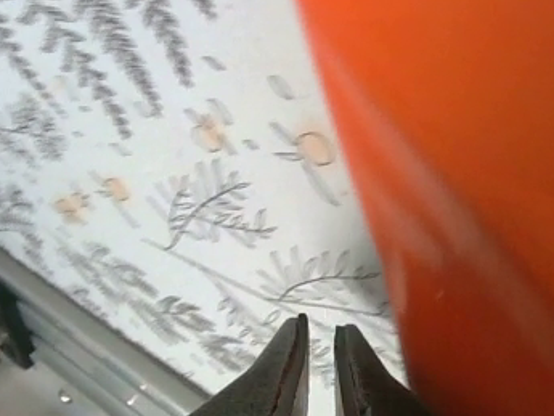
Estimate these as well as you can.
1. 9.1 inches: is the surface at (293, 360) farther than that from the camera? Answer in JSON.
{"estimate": false}
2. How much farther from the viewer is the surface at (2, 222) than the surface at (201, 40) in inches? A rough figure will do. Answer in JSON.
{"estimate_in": 6}
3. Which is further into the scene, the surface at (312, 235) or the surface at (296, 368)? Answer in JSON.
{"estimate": "surface at (312, 235)"}
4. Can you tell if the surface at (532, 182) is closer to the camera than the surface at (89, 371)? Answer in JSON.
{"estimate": true}
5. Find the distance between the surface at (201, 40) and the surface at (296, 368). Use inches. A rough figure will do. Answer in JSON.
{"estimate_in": 3}
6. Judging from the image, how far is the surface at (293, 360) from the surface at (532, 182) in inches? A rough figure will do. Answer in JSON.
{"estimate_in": 2}
